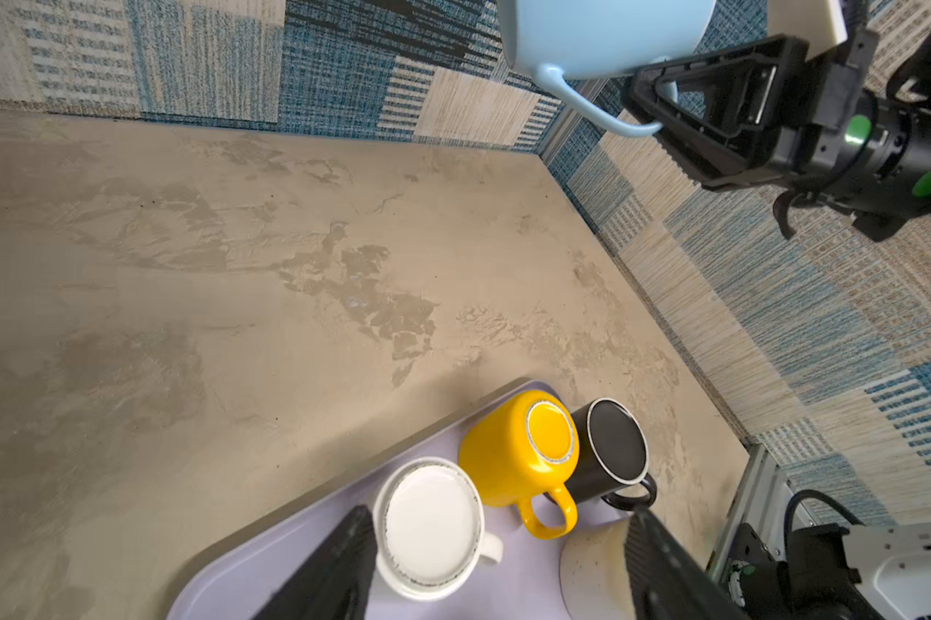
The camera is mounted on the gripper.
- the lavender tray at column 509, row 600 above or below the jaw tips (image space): below
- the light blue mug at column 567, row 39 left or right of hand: right
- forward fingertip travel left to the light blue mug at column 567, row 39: 17.5 centimeters
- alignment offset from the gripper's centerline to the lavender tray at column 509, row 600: 0.7 centimeters right, then 26.9 centimeters down
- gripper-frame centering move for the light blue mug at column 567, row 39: 3.7 centimeters right, then 12.3 centimeters up
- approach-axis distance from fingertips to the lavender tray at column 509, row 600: 12.5 centimeters
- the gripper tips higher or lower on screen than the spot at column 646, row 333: lower
